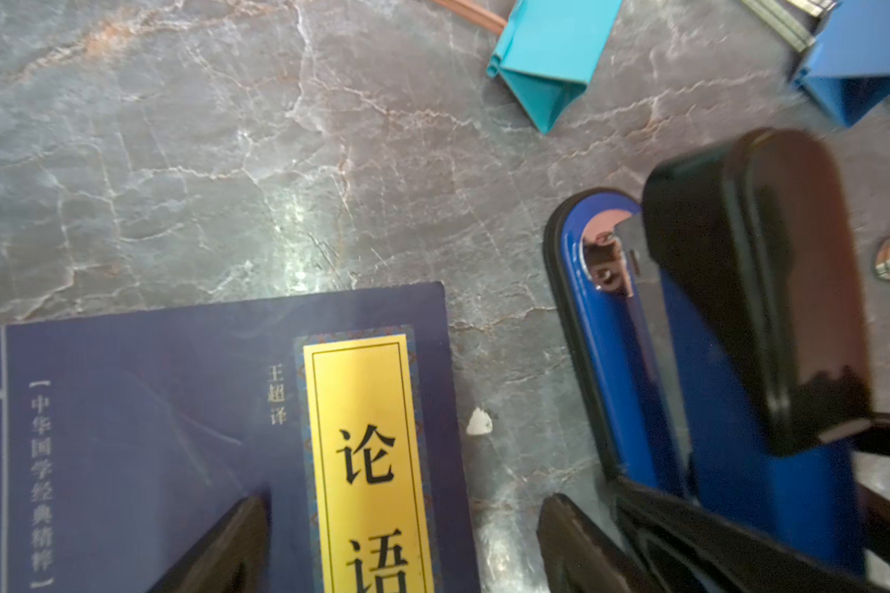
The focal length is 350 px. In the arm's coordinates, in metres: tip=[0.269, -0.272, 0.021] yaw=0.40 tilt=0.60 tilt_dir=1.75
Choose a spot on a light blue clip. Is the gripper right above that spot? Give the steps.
Light blue clip: pixel (555, 36)
Spot straight below the gripper: (398, 499)
Error right in the image: about 0.050 m
Error up in the image: about 0.133 m
Image right, in the arm's axes = (cos(yaw), sin(yaw)) = (cos(0.40), sin(0.40)) = (0.921, 0.389)
Image up, in the arm's axes = (-sin(yaw), cos(yaw)) = (-0.389, 0.921)
Move = error right * image right + error up * image up = 0.050 * (0.921, 0.389) + 0.133 * (-0.389, 0.921) = (-0.006, 0.142) m
New position = tip + move = (0.269, -0.272) + (-0.006, 0.142) = (0.263, -0.130) m
Distance to move = sqrt((-0.006)^2 + 0.142^2) = 0.142 m
Lined up (within 0.02 m)? 0.142 >= 0.02, so no
